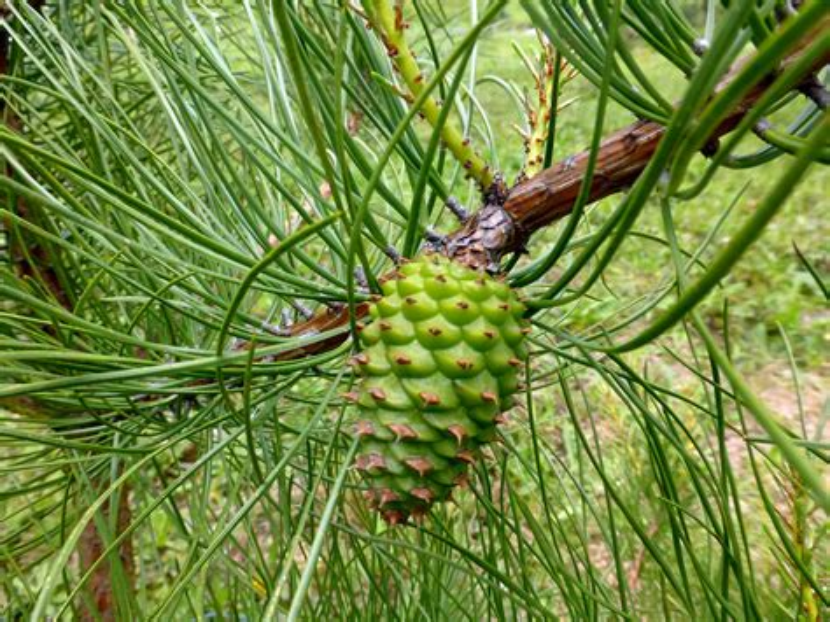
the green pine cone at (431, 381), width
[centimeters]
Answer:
About 4.9 centimeters
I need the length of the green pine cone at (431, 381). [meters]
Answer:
About 0.080 meters
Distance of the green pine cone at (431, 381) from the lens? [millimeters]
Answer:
About 364 millimeters
